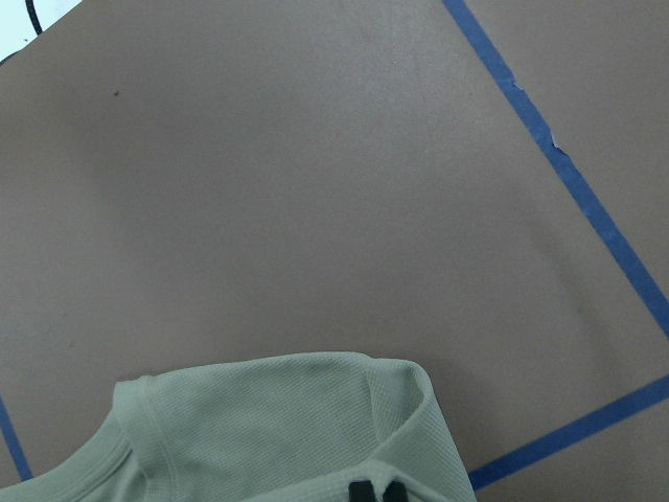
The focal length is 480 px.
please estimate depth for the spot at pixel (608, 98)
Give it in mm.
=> 262 mm
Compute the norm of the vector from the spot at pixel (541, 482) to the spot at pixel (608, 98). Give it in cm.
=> 20.9 cm
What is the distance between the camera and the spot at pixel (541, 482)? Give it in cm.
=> 25.4 cm
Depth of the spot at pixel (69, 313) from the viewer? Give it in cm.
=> 33.3 cm
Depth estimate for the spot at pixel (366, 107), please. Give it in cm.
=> 29.3 cm
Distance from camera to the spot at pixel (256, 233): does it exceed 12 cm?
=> yes
